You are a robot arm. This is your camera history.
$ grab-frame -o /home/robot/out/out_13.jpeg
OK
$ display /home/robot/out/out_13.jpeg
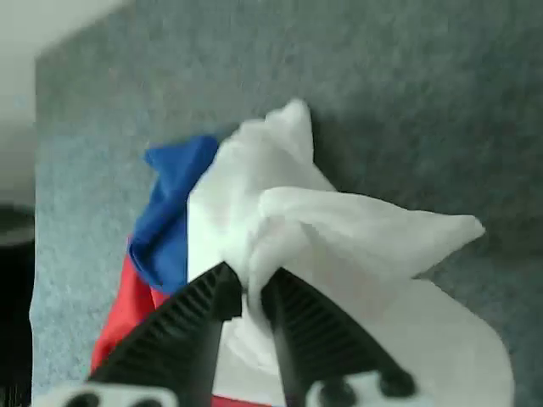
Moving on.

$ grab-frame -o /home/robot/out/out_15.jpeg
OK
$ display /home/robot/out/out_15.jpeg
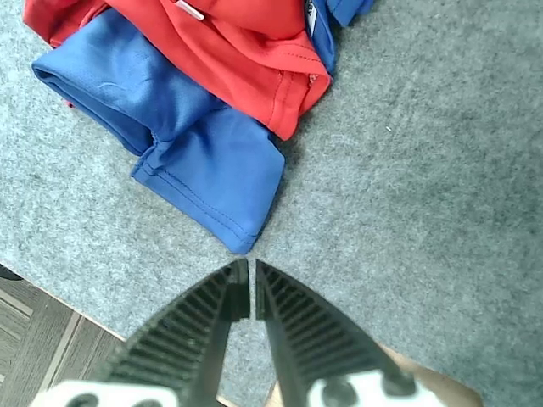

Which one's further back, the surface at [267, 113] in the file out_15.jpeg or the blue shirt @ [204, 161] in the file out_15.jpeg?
blue shirt @ [204, 161] in the file out_15.jpeg

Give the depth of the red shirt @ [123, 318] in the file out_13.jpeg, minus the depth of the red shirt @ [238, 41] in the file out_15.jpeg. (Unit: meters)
0.063

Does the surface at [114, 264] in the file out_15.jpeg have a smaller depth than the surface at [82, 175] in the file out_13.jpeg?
yes

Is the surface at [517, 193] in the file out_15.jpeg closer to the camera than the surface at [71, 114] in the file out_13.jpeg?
yes

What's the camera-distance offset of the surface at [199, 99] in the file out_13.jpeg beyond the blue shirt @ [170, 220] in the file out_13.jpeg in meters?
0.075

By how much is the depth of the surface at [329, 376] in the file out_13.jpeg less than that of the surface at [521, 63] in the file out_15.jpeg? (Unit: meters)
0.145

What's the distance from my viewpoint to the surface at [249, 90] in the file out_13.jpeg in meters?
0.339

